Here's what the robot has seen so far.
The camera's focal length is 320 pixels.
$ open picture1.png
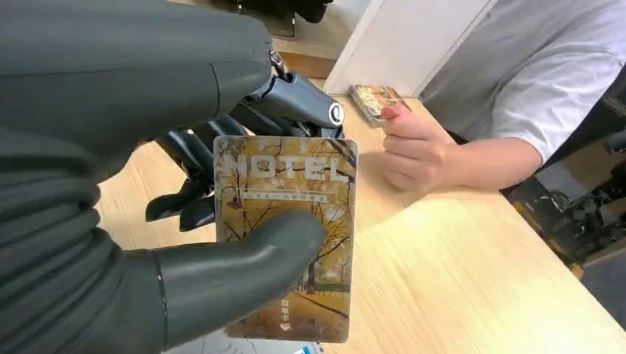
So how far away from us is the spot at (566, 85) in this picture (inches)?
About 16.3 inches
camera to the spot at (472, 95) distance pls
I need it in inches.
About 21.4 inches
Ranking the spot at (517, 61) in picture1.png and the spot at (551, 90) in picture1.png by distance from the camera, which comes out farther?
The spot at (517, 61) in picture1.png
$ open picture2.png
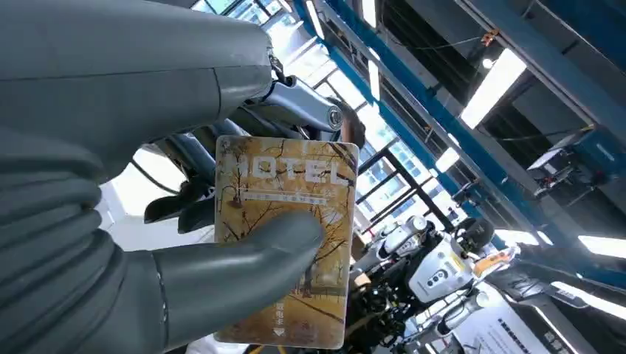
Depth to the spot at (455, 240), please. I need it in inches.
About 70.0 inches
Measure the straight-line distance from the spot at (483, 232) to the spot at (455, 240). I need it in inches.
About 6.8 inches
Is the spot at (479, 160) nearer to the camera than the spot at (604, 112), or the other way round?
The spot at (604, 112)
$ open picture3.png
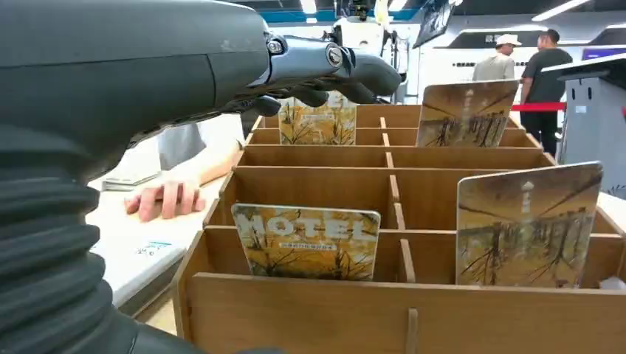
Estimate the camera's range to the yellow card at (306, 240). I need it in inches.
About 4.0 inches
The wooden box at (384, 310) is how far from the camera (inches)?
About 4.2 inches
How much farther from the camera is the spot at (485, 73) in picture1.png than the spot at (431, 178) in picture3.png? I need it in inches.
14.1 inches
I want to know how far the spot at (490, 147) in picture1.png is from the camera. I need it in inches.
About 15.2 inches
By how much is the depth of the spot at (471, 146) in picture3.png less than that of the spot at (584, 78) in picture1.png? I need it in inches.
9.4 inches
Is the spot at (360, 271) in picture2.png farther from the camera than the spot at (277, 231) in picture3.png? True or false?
True
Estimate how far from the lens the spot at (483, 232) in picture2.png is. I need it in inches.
About 70.7 inches
